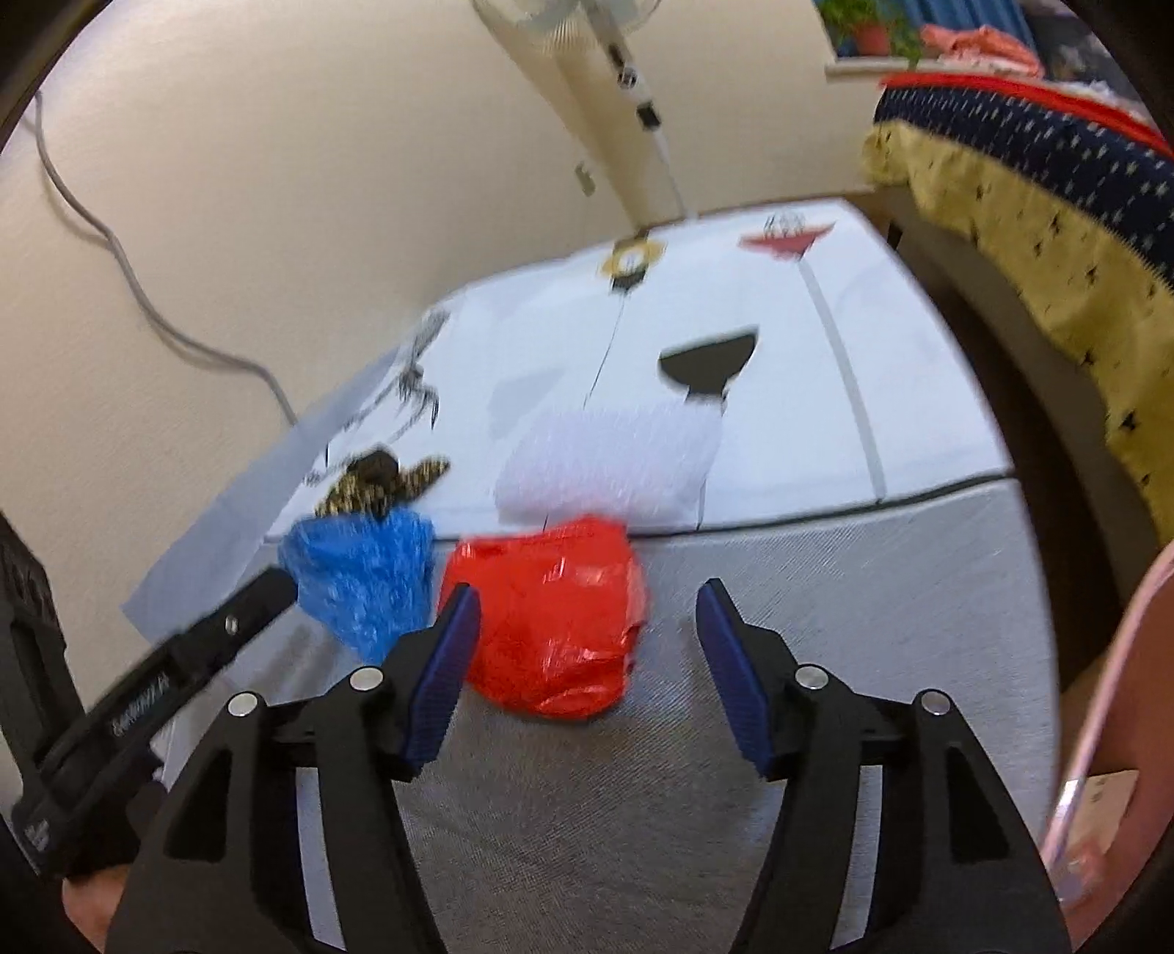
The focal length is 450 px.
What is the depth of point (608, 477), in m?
0.184
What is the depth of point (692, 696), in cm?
11.9
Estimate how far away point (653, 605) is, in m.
0.146
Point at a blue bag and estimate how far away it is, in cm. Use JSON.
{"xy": [363, 572], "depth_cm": 17.7}
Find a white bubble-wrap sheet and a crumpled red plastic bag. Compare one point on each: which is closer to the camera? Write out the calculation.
White bubble-wrap sheet: pixel (609, 462), depth ≈ 18.7 cm
Crumpled red plastic bag: pixel (558, 609), depth ≈ 13.2 cm
Compare the depths: 13.2 < 18.7
Closer: crumpled red plastic bag
